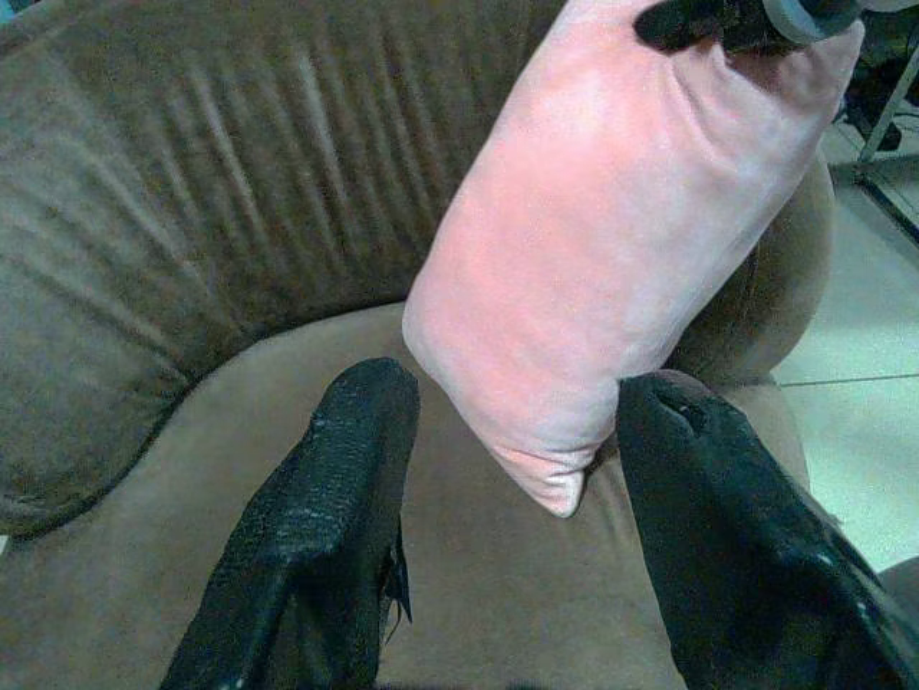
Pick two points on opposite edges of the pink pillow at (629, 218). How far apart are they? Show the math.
Real span ~ 21.4 cm
Opposite edges: (493, 132), (724, 279)
Span in the image = sqrt((724 - 493)**2 + (279 - 132)**2) = 274 px
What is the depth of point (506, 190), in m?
0.46
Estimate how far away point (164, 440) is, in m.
0.61
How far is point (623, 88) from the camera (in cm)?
38.7
